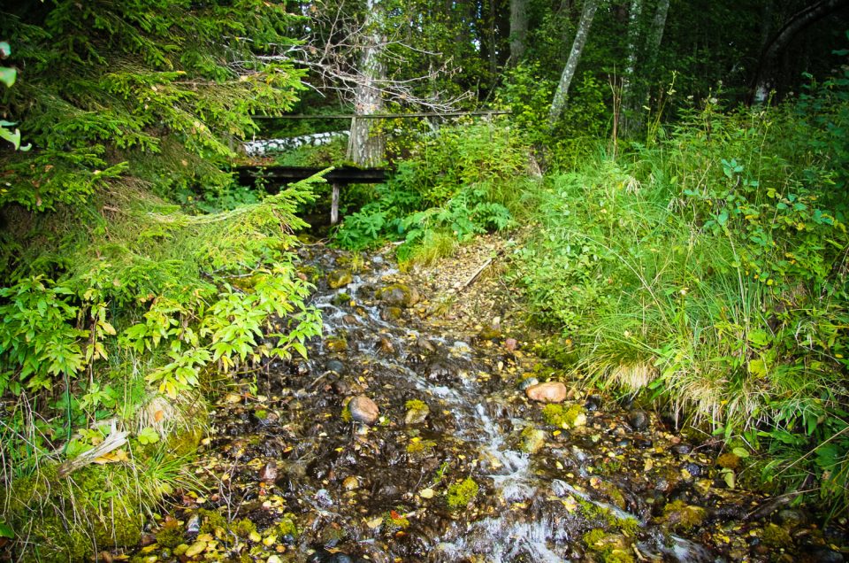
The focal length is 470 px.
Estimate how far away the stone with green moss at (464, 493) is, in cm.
371.3
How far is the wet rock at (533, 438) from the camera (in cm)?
432.8
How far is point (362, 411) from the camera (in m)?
4.527
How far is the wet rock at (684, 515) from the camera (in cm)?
356.4
